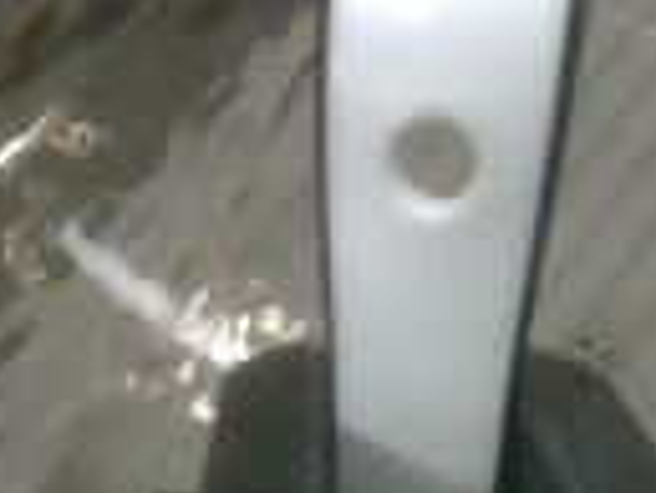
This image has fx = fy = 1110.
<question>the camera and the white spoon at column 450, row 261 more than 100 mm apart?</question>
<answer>nope</answer>
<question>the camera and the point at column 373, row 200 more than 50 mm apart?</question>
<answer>yep</answer>
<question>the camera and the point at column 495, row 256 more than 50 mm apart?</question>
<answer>yep</answer>
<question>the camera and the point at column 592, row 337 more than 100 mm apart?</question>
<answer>yep</answer>
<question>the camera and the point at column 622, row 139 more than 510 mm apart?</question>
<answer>nope</answer>
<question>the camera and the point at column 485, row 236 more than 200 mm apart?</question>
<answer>nope</answer>
